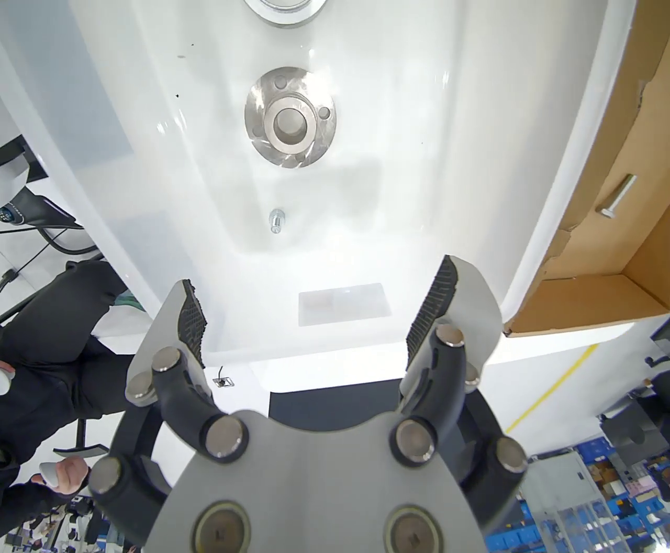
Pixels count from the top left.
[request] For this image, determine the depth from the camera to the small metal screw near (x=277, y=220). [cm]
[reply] ~19.5 centimeters
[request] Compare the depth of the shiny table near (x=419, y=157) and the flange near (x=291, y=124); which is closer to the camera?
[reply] the flange
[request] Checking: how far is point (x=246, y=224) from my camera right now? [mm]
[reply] ~203 millimeters
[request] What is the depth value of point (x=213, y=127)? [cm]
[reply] ~15.7 centimeters
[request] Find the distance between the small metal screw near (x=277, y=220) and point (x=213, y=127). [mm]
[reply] ~73 millimeters
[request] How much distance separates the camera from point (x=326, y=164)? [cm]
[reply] ~17.6 centimeters
